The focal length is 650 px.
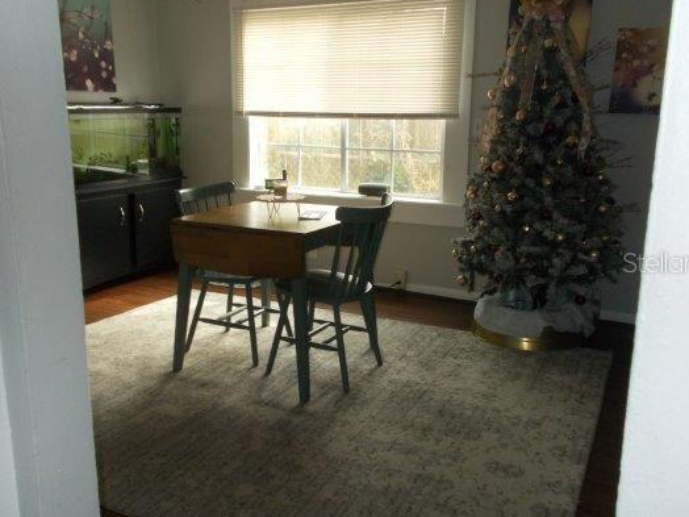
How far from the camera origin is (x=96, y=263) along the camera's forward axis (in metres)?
4.41

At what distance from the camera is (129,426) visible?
8.53 feet

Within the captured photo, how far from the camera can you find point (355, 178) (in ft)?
15.5

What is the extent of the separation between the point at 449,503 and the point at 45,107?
72.6 inches

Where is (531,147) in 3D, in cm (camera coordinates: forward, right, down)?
(337, 97, -57)

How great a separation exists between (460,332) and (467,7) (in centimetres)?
202

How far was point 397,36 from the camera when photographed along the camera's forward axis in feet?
14.1

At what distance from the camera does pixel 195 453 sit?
2.42 metres

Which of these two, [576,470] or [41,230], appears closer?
[41,230]

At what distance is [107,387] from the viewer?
9.75 ft

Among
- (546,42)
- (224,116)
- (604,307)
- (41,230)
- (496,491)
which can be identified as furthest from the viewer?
(224,116)

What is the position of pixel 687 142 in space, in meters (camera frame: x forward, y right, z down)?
(0.48, 0.25, -0.08)

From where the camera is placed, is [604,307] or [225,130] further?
[225,130]

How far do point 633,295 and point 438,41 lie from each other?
200 cm

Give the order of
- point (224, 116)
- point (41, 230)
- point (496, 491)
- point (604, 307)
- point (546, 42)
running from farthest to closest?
point (224, 116)
point (604, 307)
point (546, 42)
point (496, 491)
point (41, 230)

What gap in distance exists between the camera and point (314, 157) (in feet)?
15.9

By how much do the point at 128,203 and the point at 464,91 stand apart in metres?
2.48

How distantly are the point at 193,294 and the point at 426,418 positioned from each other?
2.34 m

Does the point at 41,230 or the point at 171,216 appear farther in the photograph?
the point at 171,216

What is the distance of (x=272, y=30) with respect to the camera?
15.4ft

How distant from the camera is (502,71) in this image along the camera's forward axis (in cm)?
357

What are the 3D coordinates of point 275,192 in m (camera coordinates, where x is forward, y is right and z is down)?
(3.42, -0.37, -0.35)

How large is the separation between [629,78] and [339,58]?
73.1 inches
